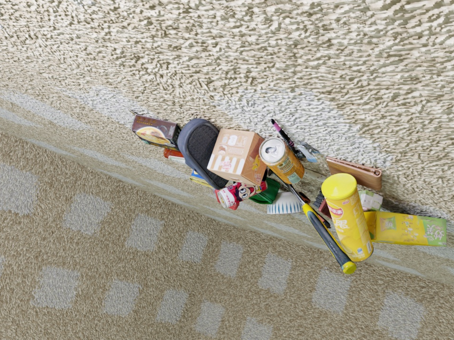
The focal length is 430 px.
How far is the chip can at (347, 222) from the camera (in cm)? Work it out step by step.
Edge pixels: (336, 173), (358, 261)
True size across the line of sight ~ 19.5 cm
Size in the image = sqrt((358 - 336)**2 + (261 - 173)**2) = 91 px
Distance from the camera = focal length * true size / size in the image = 430 * 19.5 / 91 = 92.1 cm
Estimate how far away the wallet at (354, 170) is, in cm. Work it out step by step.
Edge pixels: (328, 167), (381, 180)
True size across the line of sight ~ 11.3 cm
Size in the image = sqrt((381 - 328)**2 + (180 - 167)**2) = 55 px
Distance from the camera = focal length * true size / size in the image = 430 * 11.3 / 55 = 88.3 cm
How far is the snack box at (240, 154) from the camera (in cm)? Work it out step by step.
Edge pixels: (212, 150), (266, 167)
True size across the line of sight ~ 12.0 cm
Size in the image = sqrt((266 - 212)**2 + (167 - 150)**2) = 57 px
Distance from the camera = focal length * true size / size in the image = 430 * 12.0 / 57 = 90.5 cm
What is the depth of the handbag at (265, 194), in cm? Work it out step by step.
Edge pixels: (276, 181), (257, 203)
True size across the line of sight ~ 8.9 cm
Size in the image = sqrt((276 - 257)**2 + (203 - 181)**2) = 29 px
Distance from the camera = focal length * true size / size in the image = 430 * 8.9 / 29 = 132.0 cm
